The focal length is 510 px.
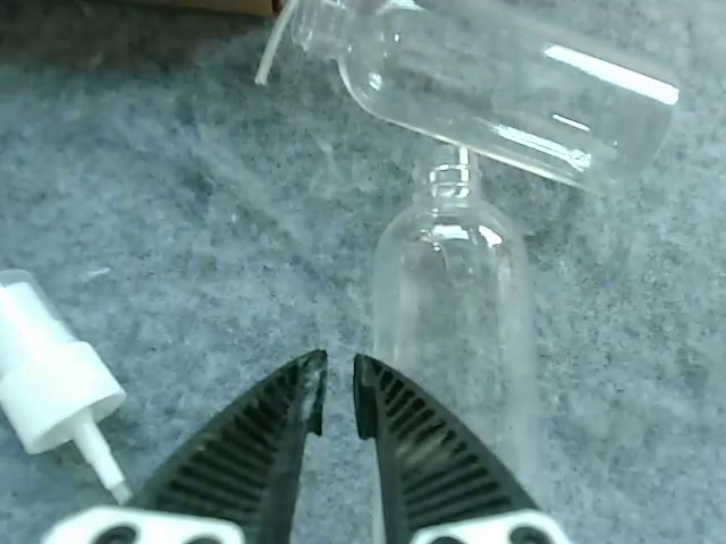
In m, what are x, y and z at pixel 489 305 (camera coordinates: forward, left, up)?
(0.168, -0.037, -0.011)

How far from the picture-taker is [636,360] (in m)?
0.174

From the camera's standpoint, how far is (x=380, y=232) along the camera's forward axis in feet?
0.550

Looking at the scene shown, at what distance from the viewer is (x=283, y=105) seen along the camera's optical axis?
6.78 inches

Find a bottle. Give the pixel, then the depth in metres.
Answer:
(453,295), 0.166 metres

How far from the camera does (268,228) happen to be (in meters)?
0.161

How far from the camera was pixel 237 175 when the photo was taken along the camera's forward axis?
0.536ft

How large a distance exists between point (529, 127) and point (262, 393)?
0.452ft

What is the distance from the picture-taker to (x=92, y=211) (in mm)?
153

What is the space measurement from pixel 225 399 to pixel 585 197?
0.462 feet

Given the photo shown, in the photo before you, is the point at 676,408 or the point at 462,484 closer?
the point at 462,484

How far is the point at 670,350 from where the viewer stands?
0.178 meters

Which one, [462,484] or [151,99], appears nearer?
[462,484]

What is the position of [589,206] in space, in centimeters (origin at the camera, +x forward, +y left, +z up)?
(18.5, -7.7, 2.4)

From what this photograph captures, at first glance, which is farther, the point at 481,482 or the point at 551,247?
the point at 551,247

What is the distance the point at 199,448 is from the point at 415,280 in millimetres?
90

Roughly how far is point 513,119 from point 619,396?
103 mm

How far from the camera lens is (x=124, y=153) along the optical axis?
0.158 m
